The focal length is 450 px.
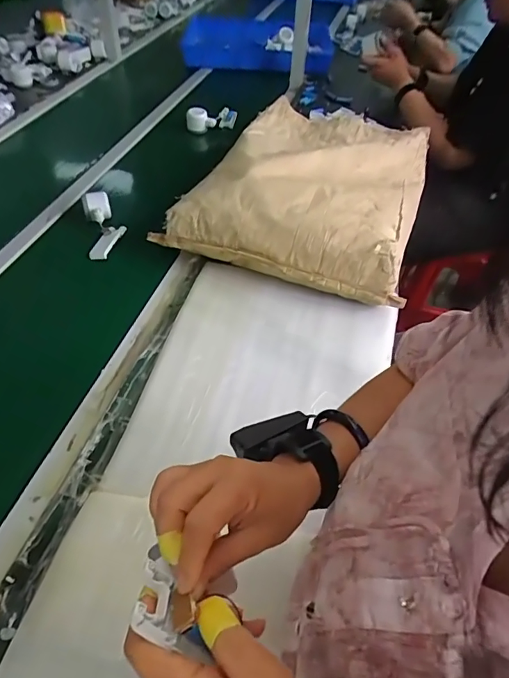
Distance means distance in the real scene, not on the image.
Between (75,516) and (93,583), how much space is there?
0.09 meters

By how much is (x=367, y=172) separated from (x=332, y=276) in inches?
13.98

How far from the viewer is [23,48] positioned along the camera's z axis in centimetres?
147.8

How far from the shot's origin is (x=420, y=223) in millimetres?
1355

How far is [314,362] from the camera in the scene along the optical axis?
0.79 meters

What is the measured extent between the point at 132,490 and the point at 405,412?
0.42 metres

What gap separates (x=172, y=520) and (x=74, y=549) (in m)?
0.33

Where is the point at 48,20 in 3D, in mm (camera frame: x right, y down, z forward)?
(-713, -1102, 1549)

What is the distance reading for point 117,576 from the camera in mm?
536

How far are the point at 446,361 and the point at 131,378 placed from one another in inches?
21.02

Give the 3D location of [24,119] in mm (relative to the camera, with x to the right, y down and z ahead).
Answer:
(-658, -631, 1284)

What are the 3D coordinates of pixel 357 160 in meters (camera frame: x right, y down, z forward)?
(0.242, -0.418, 1.052)

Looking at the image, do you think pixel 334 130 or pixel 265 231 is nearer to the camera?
pixel 265 231

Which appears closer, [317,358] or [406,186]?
[317,358]

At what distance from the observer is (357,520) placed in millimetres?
301

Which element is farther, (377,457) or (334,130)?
(334,130)

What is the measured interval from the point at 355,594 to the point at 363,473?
0.249ft

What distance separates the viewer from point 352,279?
0.81 metres

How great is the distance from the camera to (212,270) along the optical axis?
87.9cm

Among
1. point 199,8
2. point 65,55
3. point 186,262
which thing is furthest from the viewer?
point 199,8

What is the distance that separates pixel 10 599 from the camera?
0.51m

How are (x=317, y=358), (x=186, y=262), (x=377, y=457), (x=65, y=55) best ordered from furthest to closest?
(x=65, y=55) → (x=186, y=262) → (x=317, y=358) → (x=377, y=457)

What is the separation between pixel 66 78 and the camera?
58.07 inches
